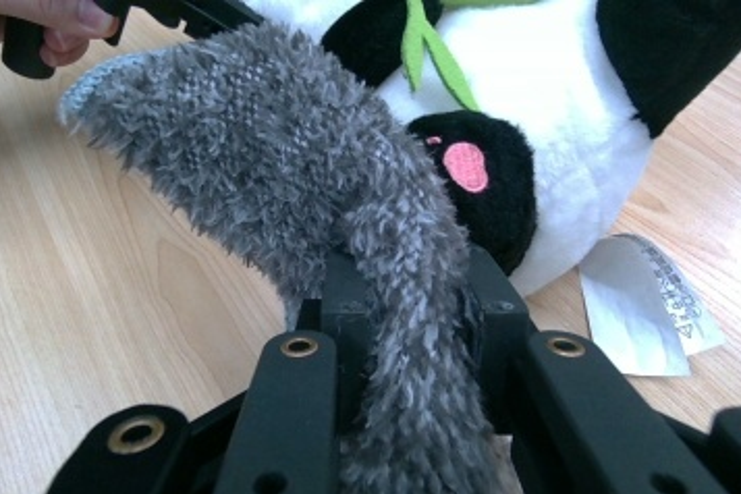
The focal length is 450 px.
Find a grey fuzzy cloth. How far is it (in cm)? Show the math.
Pixel: (264, 140)
Edge pixels: (177, 47), (497, 474)
Apparent size = √((497 − 177)² + (474 − 47)²) = 534 px
Physical size ≈ 10.8 cm
Depth = focal length × physical size / apparent size = 450 × 10.8 / 534 = 9.1 cm
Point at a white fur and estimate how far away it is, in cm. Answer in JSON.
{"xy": [526, 48], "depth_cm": 14.7}
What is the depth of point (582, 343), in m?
0.072
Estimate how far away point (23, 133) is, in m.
0.283
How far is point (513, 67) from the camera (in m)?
0.146
